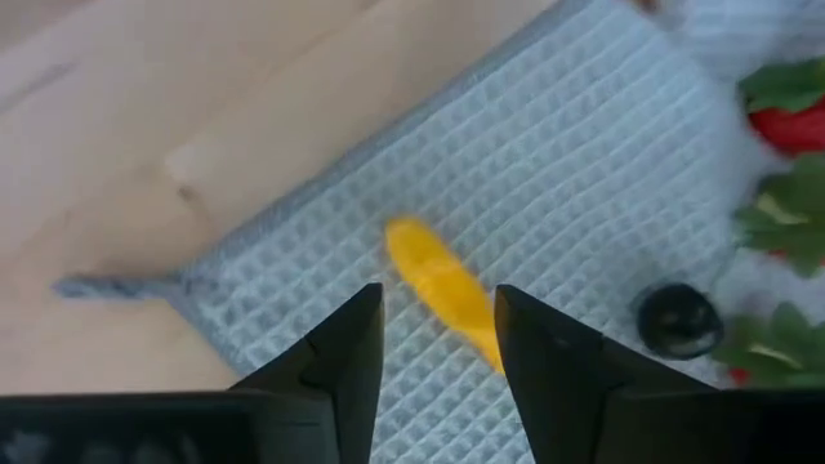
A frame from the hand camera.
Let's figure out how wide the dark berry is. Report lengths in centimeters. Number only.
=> 2.5
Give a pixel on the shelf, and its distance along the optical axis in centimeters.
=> no shelf visible
